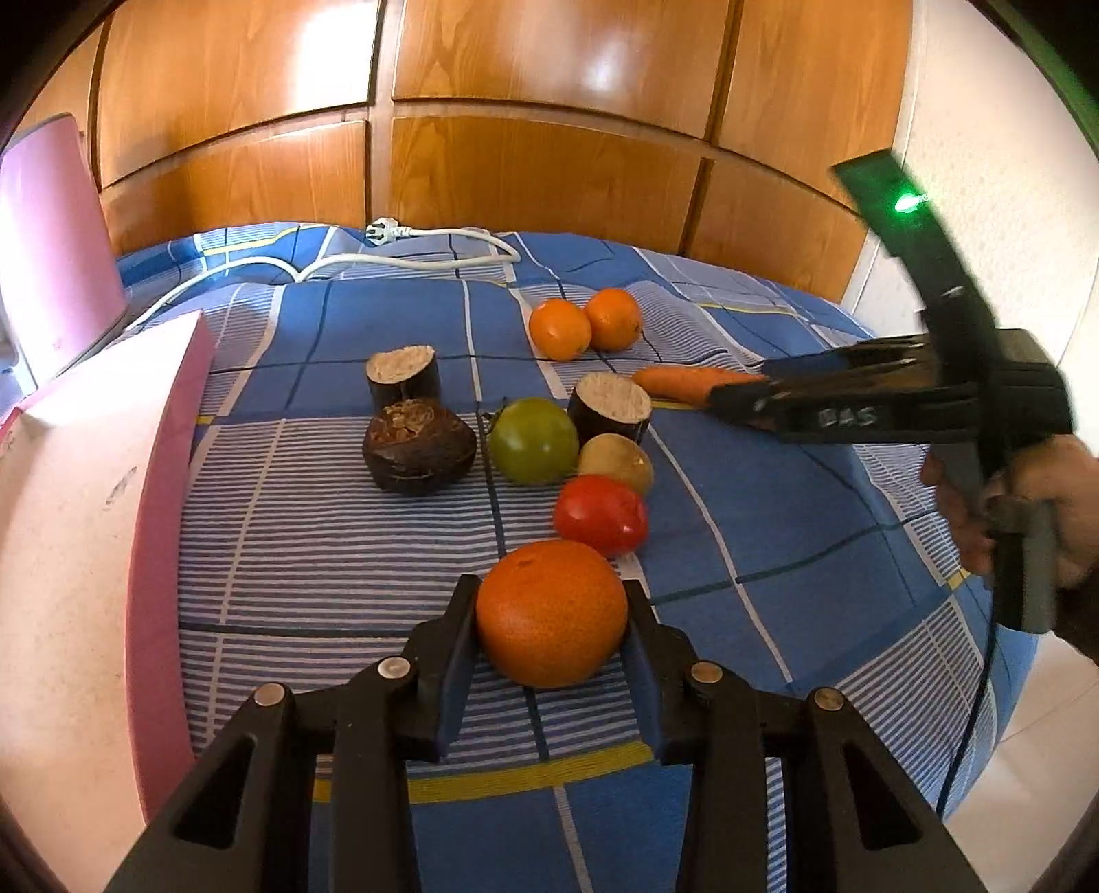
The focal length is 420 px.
Q: Scanning the photo from the right edge inward, does the cut dark chunk at (404, 375) show up later than the carrot at (677, 382)?
A: yes
Q: In a mirror-image copy of this photo, is the dark wrinkled fruit at (420, 447) to the right or left of the small brownish fruit at (617, 464)?
A: right
Q: Which direction word would mislead someone about where the carrot at (677, 382) is relative to the dark wrinkled fruit at (420, 447), left or right?
A: left
Q: If a torch held at the camera lights two identical objects, which ends up lit more weakly, the carrot at (677, 382) or the green fruit at (534, 440)?
A: the carrot
Q: Suppose the carrot at (677, 382) and the dark wrinkled fruit at (420, 447) were aligned directly in front of the lens, one behind the other. Which would hide the other, the dark wrinkled fruit at (420, 447) or the carrot at (677, 382)?
A: the dark wrinkled fruit
Q: Going straight to the cut dark chunk at (404, 375) from the small brownish fruit at (617, 464), does the wrist move toward the image's right or left side?
A: left
